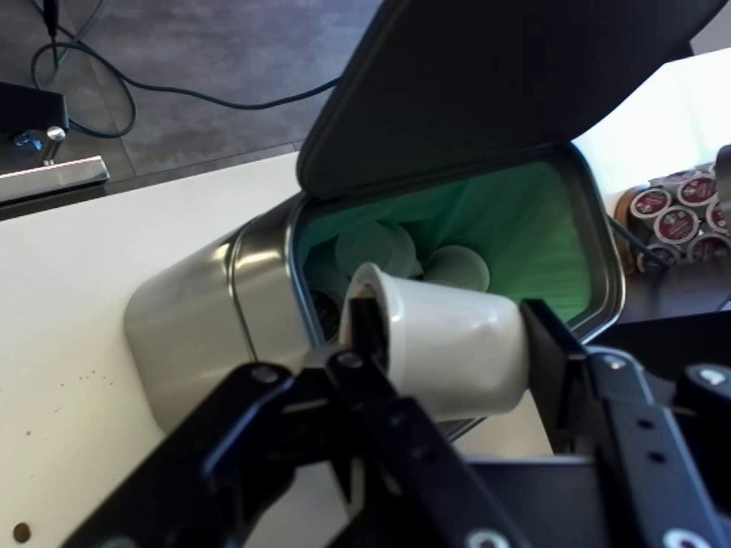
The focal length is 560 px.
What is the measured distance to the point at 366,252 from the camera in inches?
14.45

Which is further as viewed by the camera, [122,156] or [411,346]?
[122,156]

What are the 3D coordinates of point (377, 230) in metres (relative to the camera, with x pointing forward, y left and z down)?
(0.368, -0.007, -0.028)

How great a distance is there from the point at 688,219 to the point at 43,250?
731 millimetres

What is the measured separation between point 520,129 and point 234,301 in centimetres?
16.0

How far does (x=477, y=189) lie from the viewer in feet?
1.235

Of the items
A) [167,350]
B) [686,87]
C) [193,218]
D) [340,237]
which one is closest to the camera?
[167,350]

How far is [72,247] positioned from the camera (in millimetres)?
356

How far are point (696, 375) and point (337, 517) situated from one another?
1.234 feet

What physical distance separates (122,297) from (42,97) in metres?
0.930

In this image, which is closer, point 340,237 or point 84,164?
point 340,237

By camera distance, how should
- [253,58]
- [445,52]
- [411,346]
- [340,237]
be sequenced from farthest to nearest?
[253,58], [340,237], [445,52], [411,346]

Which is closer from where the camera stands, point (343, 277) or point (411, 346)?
point (411, 346)

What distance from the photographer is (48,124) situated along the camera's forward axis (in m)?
1.084

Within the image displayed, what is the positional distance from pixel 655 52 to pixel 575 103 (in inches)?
1.68

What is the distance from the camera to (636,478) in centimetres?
8.3

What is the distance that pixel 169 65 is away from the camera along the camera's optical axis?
138.5 centimetres

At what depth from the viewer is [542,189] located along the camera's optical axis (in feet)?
1.214

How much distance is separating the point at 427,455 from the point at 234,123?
4.887 ft

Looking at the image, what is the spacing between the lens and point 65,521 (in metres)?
0.324

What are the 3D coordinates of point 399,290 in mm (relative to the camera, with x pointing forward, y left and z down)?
(149, -9, 4)

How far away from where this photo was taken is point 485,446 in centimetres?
56.0

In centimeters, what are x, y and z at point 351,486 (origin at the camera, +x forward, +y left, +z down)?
(11.0, 0.3, 4.2)
